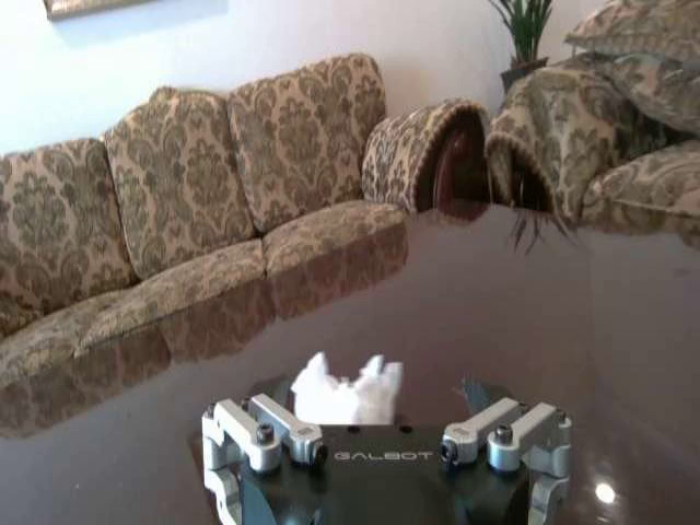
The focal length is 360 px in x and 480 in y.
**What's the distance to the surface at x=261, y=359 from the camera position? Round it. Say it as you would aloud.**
forty-six centimetres

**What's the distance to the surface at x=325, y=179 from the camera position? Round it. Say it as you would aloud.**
one hundred sixty-six centimetres

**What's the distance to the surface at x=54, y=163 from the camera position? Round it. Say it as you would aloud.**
one hundred forty-six centimetres

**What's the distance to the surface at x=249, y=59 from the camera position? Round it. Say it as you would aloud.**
one hundred eighty-five centimetres

